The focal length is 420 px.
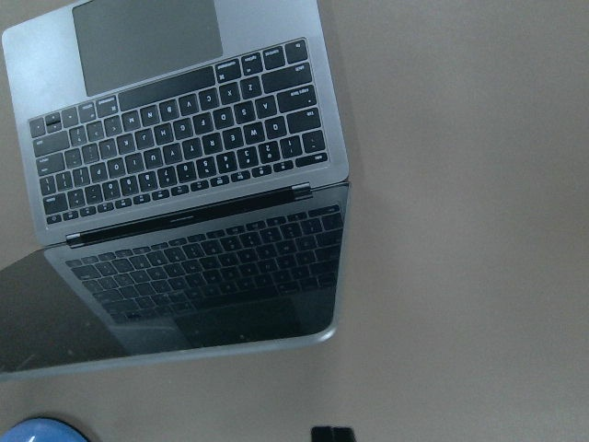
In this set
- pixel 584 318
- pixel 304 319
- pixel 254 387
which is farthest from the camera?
pixel 254 387

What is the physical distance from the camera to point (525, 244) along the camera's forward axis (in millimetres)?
324

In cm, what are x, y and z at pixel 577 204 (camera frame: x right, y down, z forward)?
(21.0, -1.1, 31.5)

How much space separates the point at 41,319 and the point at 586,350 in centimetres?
38.0

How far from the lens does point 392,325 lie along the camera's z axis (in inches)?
13.74

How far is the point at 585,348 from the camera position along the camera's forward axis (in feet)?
1.044

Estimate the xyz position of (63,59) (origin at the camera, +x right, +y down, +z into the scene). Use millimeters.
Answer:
(-218, -151, 398)

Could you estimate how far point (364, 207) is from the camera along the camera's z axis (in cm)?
34.9

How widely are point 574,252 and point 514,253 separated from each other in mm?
41

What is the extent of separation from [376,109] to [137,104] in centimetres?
21.3

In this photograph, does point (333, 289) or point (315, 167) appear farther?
point (315, 167)

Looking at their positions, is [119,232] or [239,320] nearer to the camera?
[239,320]

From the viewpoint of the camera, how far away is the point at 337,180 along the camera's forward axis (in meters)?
0.347

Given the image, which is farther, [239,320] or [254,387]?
[254,387]

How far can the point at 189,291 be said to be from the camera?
9.55 inches

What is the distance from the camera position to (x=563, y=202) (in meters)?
0.317

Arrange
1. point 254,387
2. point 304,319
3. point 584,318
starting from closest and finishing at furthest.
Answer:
1. point 304,319
2. point 584,318
3. point 254,387

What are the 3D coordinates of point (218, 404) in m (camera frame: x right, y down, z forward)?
(-0.069, 0.169, 0.387)

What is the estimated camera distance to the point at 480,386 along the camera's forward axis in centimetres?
33.7

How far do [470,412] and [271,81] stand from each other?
316mm

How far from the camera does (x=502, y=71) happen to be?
12.65 inches

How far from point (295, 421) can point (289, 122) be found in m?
0.258

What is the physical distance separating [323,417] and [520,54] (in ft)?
1.090
